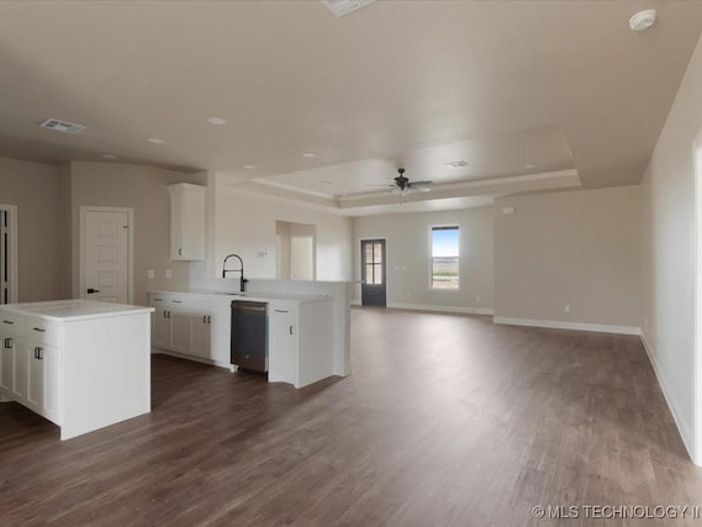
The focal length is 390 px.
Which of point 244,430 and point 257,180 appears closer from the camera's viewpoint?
point 244,430

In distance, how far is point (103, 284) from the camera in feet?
18.4

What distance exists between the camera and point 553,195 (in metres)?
7.47

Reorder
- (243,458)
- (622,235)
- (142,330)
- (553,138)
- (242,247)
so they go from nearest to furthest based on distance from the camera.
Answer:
(243,458) < (142,330) < (553,138) < (622,235) < (242,247)

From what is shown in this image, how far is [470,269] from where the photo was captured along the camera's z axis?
9926 mm

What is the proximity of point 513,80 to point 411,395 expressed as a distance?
294cm

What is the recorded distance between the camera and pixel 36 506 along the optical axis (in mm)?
2200

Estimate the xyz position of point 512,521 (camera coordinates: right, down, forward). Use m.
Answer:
(0.83, 1.33, 2.00)

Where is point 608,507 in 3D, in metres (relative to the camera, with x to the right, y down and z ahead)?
(1.41, 1.34, 2.10)

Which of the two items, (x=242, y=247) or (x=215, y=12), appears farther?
(x=242, y=247)

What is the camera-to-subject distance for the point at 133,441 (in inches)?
117

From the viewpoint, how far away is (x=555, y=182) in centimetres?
698

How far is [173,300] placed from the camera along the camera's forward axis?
5.40 m

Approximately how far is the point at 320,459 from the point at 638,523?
5.98 feet

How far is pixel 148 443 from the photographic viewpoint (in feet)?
9.65

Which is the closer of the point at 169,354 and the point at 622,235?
the point at 169,354

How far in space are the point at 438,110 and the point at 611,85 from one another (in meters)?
1.36

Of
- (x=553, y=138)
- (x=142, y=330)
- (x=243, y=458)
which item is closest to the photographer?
(x=243, y=458)

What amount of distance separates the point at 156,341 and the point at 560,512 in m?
5.29

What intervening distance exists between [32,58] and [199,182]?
11.2 ft

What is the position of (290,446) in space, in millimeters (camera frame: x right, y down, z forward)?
(-435, 1324, 2860)

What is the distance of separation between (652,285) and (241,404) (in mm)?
5126

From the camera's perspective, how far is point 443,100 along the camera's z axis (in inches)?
134
